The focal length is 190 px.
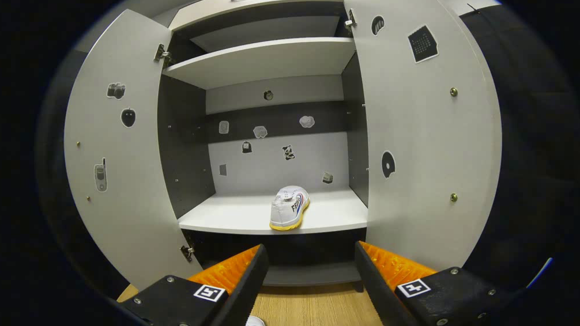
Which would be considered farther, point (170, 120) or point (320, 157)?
point (320, 157)

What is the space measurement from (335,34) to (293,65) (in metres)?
0.250

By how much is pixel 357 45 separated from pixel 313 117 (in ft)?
1.112

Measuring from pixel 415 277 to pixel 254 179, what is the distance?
614 millimetres

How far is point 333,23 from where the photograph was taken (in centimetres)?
42.4

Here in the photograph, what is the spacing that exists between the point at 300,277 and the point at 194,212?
14.51 inches

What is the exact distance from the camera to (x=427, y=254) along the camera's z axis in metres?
0.135

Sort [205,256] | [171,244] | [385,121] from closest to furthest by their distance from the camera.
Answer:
[385,121] < [171,244] < [205,256]

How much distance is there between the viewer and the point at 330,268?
0.445 m

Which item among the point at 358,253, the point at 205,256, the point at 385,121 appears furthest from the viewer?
the point at 205,256

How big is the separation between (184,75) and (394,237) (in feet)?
2.133

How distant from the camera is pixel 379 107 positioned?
25.1 centimetres

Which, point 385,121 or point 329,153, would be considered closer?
point 385,121

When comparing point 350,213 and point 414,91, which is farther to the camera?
point 350,213

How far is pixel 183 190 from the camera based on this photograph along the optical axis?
1.524 ft

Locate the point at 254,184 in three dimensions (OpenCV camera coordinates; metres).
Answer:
(-0.129, 0.086, 0.653)

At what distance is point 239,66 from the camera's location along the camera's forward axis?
0.437 meters

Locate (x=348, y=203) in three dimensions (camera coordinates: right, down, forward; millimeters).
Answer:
(157, 125, 470)

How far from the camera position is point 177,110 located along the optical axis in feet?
1.452

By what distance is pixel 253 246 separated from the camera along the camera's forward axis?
59.8 centimetres

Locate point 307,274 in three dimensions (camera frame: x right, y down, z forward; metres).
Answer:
(0.040, 0.360, 0.430)

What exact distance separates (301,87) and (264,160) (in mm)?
317

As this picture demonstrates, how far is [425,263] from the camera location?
135mm
